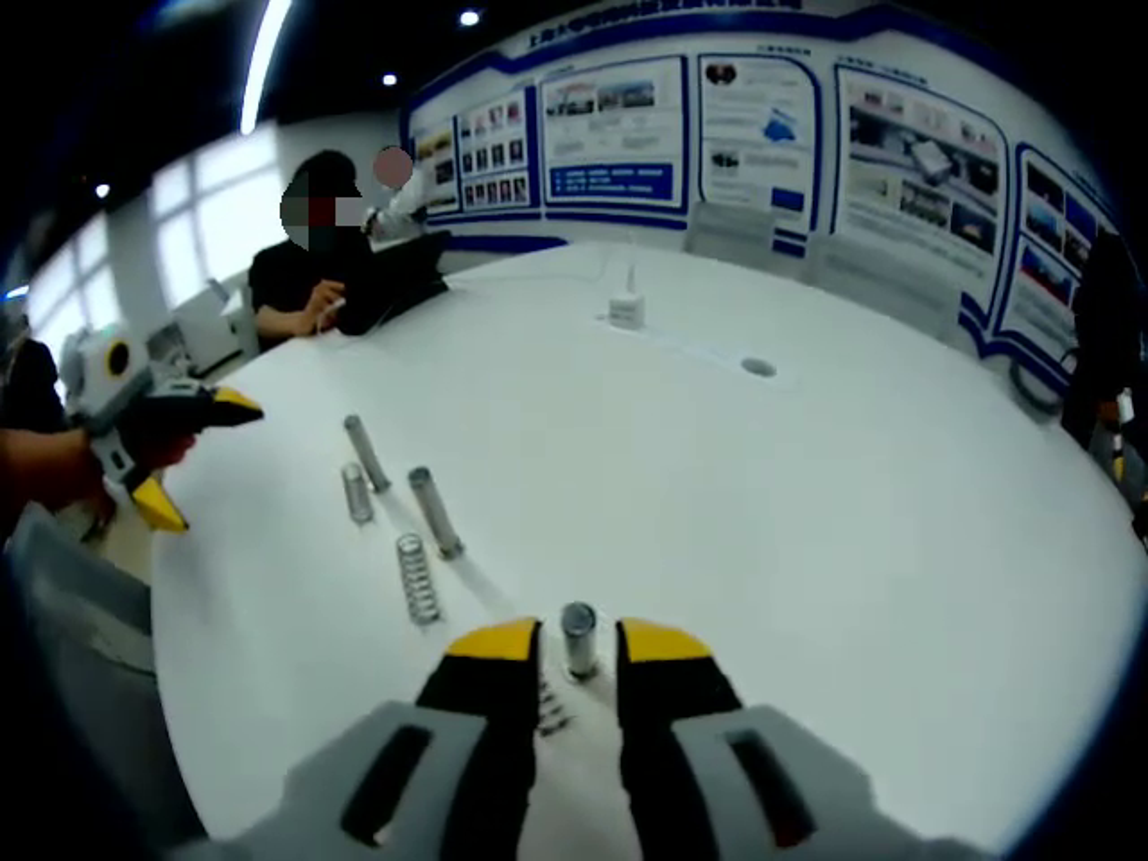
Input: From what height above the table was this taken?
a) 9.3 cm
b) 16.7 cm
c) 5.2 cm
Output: b) 16.7 cm
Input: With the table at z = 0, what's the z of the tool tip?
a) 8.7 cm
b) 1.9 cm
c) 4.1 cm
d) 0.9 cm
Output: c) 4.1 cm
